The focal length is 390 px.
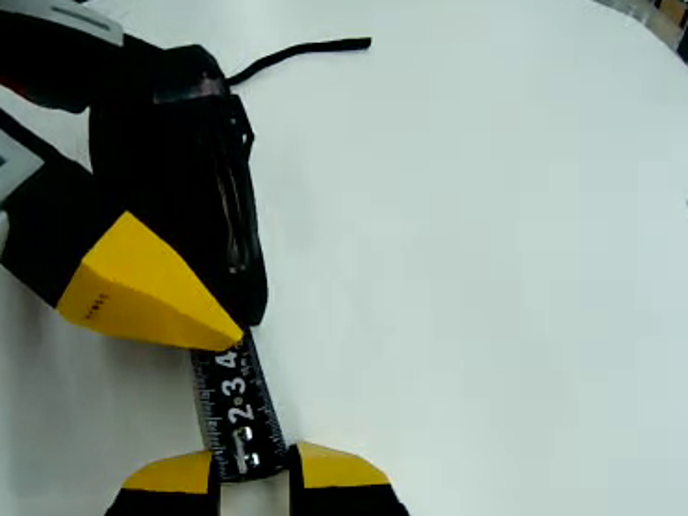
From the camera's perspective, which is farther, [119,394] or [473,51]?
[473,51]

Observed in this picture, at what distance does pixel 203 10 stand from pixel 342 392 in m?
0.331

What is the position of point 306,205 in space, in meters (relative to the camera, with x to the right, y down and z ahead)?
(-0.016, -0.024, 0.176)

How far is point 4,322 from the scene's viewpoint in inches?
4.93

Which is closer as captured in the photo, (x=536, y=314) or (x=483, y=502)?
(x=483, y=502)

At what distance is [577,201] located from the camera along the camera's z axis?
20.4 cm

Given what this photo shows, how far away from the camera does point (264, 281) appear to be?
119mm

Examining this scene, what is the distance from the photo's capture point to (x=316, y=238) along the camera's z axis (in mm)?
167

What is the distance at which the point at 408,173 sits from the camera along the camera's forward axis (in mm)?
194

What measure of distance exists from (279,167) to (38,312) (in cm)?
13.3

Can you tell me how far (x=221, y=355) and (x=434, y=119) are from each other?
0.588 feet

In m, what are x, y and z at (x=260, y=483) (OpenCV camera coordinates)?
(-0.025, 0.076, 0.114)

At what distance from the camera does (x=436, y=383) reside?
141 millimetres

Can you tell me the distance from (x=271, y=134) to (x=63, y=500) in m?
0.197

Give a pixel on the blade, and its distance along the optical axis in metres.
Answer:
(238, 407), 0.112 metres

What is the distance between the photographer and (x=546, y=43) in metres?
0.327

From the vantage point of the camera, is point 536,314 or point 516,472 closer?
point 516,472

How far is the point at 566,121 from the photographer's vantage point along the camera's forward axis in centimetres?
24.8
